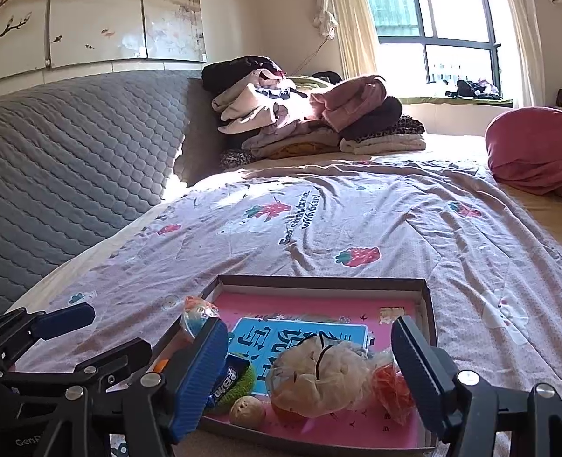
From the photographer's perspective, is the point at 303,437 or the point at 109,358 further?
the point at 303,437

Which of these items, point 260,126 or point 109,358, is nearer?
point 109,358

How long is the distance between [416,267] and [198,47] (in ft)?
6.417

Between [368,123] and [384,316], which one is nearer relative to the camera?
[384,316]

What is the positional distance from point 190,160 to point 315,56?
6.304 feet

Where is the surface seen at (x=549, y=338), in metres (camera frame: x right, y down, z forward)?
(0.301, 0.121, 0.197)

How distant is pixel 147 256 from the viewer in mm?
597

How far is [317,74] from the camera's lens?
8.064ft

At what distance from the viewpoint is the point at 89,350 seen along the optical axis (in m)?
0.342

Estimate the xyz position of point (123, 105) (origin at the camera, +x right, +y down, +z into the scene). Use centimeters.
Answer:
(-62.0, -47.8, 91.7)

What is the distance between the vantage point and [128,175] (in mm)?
928

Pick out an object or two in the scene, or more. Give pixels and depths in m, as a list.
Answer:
- bed (408, 218): 0.533 m
- tray (324, 281): 0.378 m

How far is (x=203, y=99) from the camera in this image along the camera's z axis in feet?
4.549

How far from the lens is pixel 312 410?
180mm

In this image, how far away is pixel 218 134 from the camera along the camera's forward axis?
142.3 cm

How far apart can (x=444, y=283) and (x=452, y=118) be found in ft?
8.816

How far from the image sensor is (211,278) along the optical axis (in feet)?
1.563

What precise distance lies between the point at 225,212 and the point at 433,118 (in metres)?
2.536
